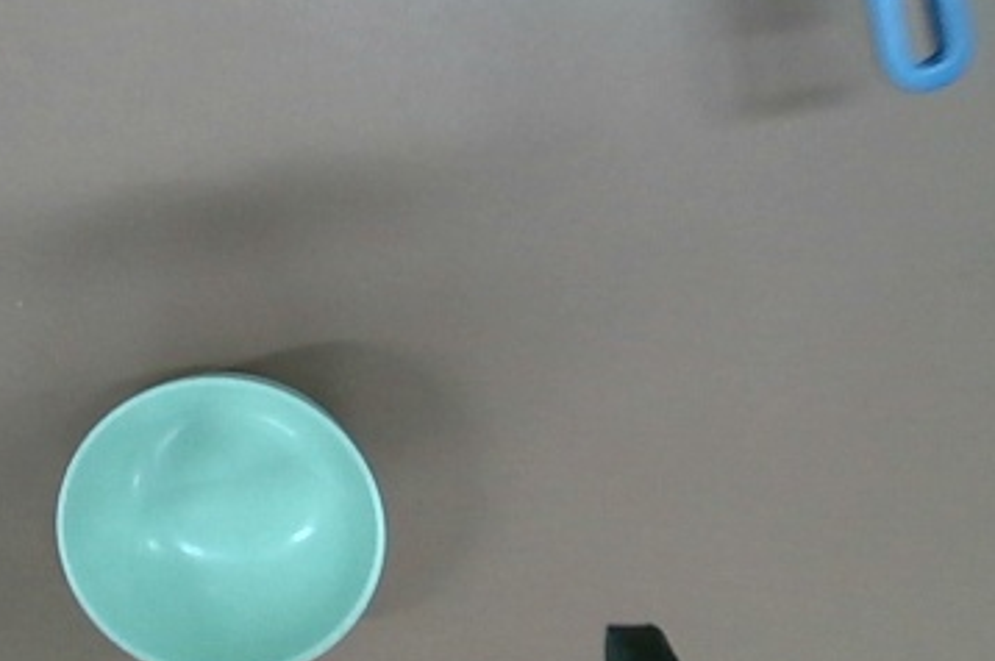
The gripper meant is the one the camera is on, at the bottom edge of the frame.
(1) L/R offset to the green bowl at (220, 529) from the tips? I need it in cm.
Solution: Left by 5.0 centimetres
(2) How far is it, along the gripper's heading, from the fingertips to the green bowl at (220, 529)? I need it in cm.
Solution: About 31.2 centimetres
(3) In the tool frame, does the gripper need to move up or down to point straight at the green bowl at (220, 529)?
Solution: Down
